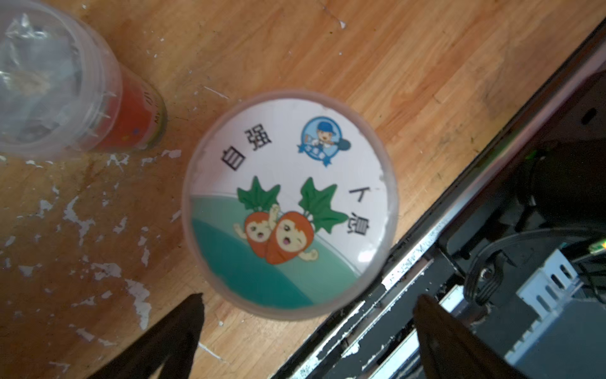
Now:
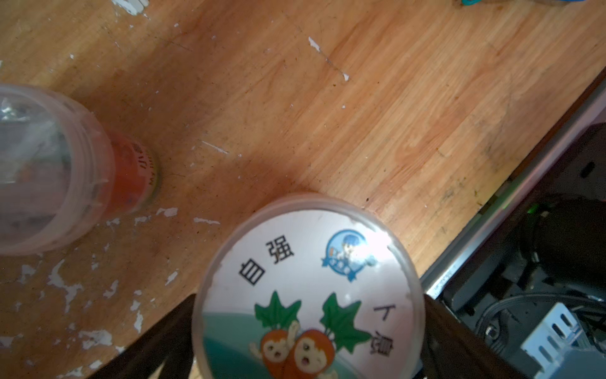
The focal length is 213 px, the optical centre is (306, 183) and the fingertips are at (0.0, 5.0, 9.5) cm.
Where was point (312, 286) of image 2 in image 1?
[290, 171]
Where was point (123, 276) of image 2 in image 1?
[131, 213]
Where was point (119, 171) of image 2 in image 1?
[126, 95]
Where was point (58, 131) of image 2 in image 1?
[71, 46]
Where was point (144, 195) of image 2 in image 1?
[150, 132]
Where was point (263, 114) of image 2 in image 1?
[262, 61]
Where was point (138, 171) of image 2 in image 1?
[144, 105]
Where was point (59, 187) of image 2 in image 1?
[72, 96]
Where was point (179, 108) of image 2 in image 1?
[183, 55]
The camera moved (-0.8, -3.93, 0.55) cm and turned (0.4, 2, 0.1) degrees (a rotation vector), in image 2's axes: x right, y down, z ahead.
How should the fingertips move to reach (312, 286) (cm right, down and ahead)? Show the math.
Match in image 1: (290, 171)
Lens distortion: small
Corrected for the turn = (290, 171) rotated by (-0.4, -2, -0.1) degrees = (282, 172)
Disparity in y = 172 - 286 = -114 px
Pixels from centre = 172 - 183 = -11 px
Depth = (focal length * move down - pixels from centre * move ahead) / disparity = (213 * (-3.93) - (-11) * 0.55) / (-114) = (-837.09 - (-6.05)) / (-114) = -831.04 / (-114) = 7.3 cm
Right of the camera ~ 0.2 cm
Down from the camera ~ 3.3 cm
From the fingertips = (right, down, depth) - fingertips = (0.2, 3.3, 7.3) - (0.0, 5.0, 9.5) = (0.2, -1.7, -2.2) cm
If I closed now, would that point be between the fingertips? no
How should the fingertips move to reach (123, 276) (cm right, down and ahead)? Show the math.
Match in image 1: (131, 213)
Lens distortion: small
Corrected for the turn = (131, 213) rotated by (-0.4, -2, -0.1) degrees = (118, 216)
Disparity in y = 216 - 276 = -60 px
Pixels from centre = 216 - 183 = 33 px
Depth = (focal length * move down - pixels from centre * move ahead) / disparity = (213 * (-3.93) - 33 * 0.55) / (-60) = (-837.09 - 18.15) / (-60) = -855.24 / (-60) = 14.3 cm
Right of the camera ~ -12.3 cm
Down from the camera ~ 5.9 cm
From the fingertips = (right, down, depth) - fingertips = (-12.3, 5.9, 14.3) - (0.0, 5.0, 9.5) = (-12.3, 0.9, 4.8) cm
If I closed now, would that point be between the fingertips? no
